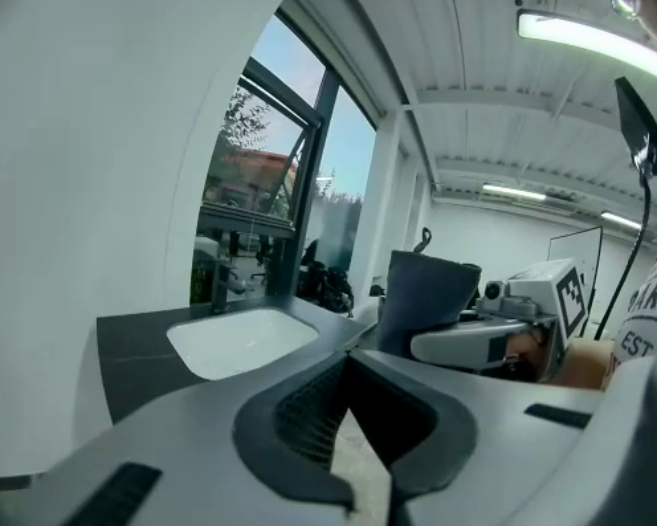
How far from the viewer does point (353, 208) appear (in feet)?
7.22

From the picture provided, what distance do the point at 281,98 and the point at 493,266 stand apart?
4.45 metres

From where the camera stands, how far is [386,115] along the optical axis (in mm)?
1918

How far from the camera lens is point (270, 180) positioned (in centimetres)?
127.5

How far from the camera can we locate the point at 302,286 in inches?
76.72

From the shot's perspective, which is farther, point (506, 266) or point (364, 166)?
point (506, 266)

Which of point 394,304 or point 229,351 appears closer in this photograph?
point 394,304

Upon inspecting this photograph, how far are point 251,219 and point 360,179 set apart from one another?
1.48 metres

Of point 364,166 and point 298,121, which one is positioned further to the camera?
point 364,166

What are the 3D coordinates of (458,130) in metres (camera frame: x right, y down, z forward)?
(1.853, -1.914, 2.185)

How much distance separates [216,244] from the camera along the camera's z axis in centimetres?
122.5

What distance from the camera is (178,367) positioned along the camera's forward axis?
15.36 inches

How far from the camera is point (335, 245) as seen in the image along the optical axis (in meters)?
2.15

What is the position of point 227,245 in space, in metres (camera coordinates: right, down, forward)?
(-0.681, -0.111, 1.275)

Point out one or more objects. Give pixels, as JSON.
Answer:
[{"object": "basin", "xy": [240, 339]}]

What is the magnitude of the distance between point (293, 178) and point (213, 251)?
765mm

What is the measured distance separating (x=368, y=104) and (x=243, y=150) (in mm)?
1518

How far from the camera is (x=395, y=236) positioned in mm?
2894
